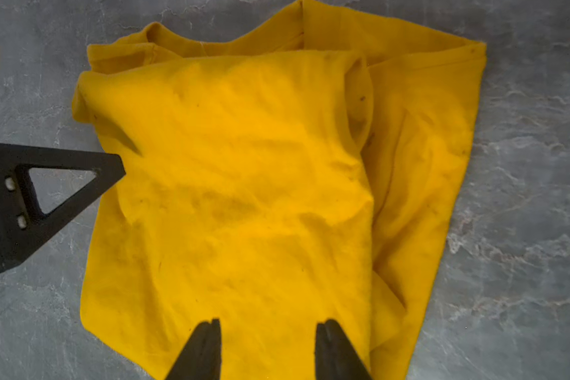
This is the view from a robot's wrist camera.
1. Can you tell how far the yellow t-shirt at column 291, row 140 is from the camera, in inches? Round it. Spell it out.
Six inches
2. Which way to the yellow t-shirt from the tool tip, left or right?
Right
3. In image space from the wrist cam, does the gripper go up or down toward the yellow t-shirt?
Up
